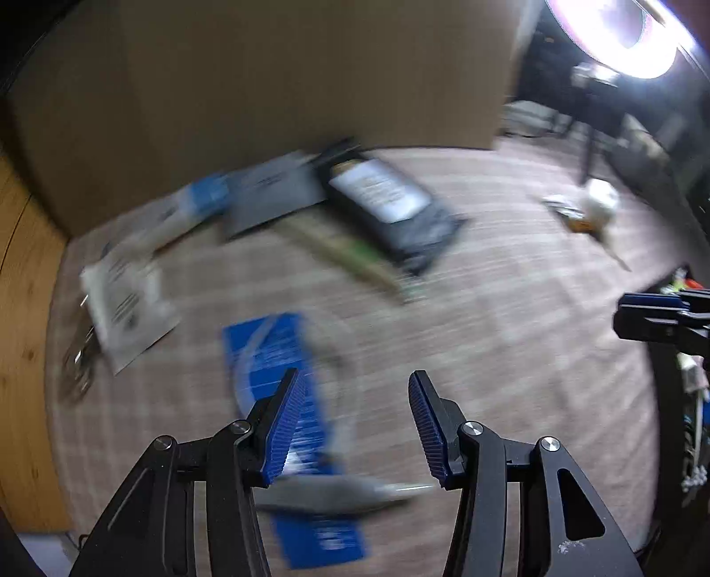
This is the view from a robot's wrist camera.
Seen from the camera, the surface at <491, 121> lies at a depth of 24.1 centimeters.
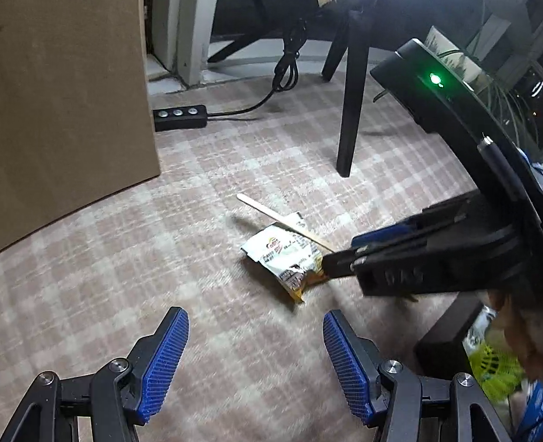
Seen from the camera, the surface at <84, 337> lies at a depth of 14.0 centimeters.
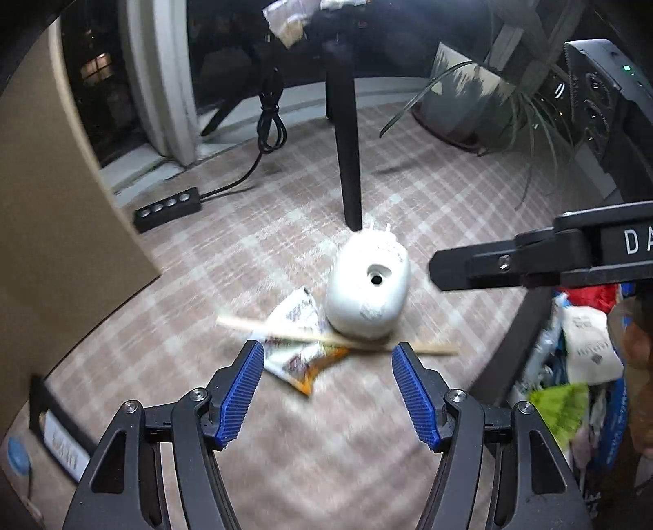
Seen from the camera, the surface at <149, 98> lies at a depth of 16.5 centimeters.
